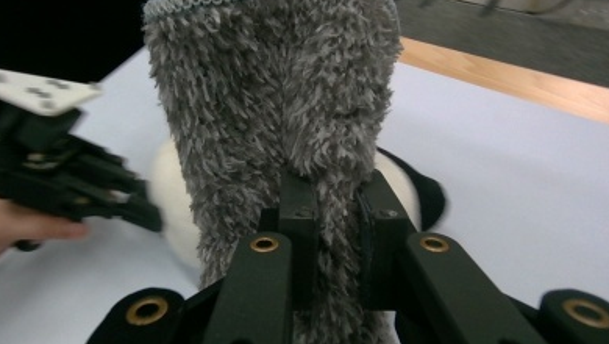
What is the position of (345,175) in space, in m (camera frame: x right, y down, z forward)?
(0.011, 0.001, 0.089)

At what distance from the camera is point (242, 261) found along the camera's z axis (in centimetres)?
6.6

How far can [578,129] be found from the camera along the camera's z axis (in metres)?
0.32

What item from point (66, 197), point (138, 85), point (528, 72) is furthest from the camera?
point (138, 85)

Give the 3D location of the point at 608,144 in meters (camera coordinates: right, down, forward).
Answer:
(0.272, -0.024, 0.304)

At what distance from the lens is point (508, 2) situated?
4.741 ft

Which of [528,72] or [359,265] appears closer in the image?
[359,265]

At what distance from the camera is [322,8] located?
8.9 cm

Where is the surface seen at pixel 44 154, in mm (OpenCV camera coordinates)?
(-205, -14, 264)

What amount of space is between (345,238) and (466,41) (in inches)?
60.11

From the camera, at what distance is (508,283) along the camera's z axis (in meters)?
0.26

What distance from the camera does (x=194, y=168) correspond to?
3.93 inches

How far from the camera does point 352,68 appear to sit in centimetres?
8.8

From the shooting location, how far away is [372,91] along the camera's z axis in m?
0.09

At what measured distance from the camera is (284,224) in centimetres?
7.6

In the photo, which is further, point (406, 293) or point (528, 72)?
point (528, 72)

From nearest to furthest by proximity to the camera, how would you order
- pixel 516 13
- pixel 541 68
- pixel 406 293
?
pixel 406 293 → pixel 541 68 → pixel 516 13

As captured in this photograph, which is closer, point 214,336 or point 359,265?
point 214,336

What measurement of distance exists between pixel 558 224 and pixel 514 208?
3.2 cm

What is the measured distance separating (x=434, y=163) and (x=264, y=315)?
306 millimetres

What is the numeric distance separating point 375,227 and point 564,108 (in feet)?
1.28

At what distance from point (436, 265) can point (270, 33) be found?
0.234ft

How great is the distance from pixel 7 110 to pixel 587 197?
457 mm
